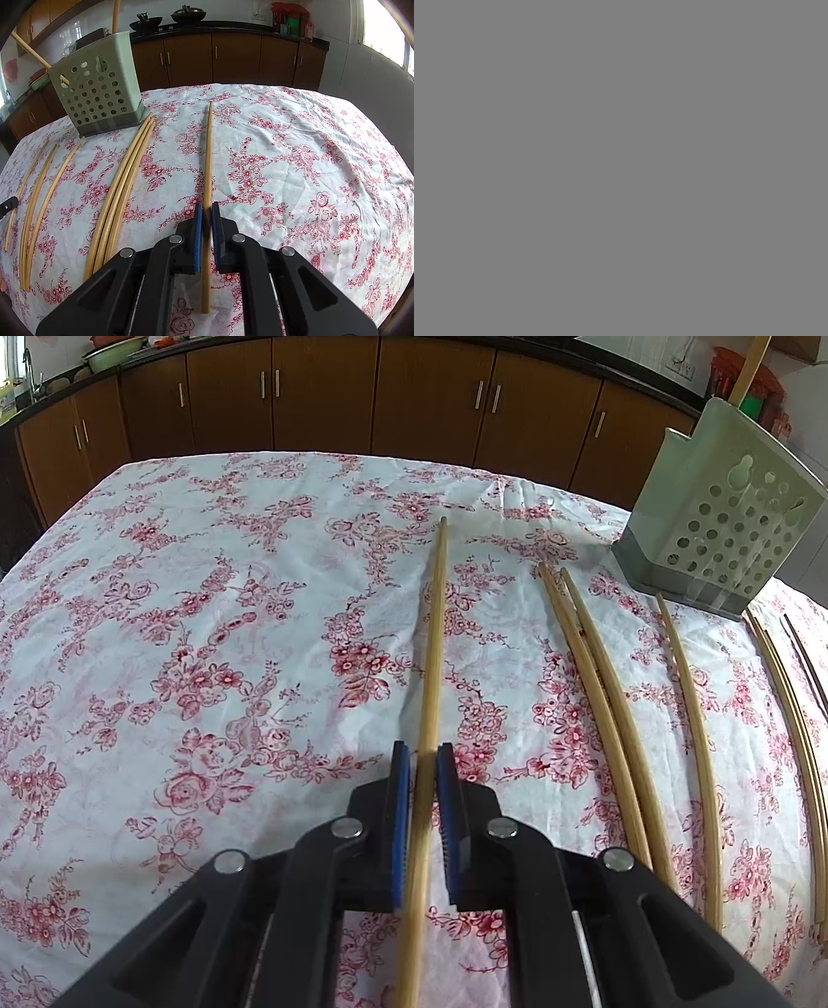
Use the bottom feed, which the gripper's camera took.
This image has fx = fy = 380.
For the log: distance between the pale green perforated utensil holder at <725, 526> and the floral tablecloth at <177, 645> in centimeters? No need to be exact. Return JSON. -> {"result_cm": 31}
Report the depth value at the floral tablecloth at <177, 645>. Give it in centimeters. No need to be exact. Return JSON. -> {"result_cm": 15}
For my depth test, please say which of point <413, 592> and point <402, 499> is the farther object. Return JSON. -> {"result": "point <402, 499>"}
How far off is the long bamboo chopstick at <434, 645> from point <402, 499> in centimeters? No need to be exact. Return JSON. -> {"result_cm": 14}
Straight-line distance, point <533, 737> to point <413, 592> in centimeters? No need to be exact. Return JSON. -> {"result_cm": 9}
What depth does the camera see the pale green perforated utensil holder at <725, 526> at in centimeters? No need to be exact. Return JSON. -> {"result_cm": 16}
In this picture, how far from the camera is point <533, 737> in centimeters? No need to be exact. Return JSON. -> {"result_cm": 14}
Give the depth of point <334, 744> relative to the camera. Give it in centimeters. No need to be exact. Return JSON. -> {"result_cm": 13}
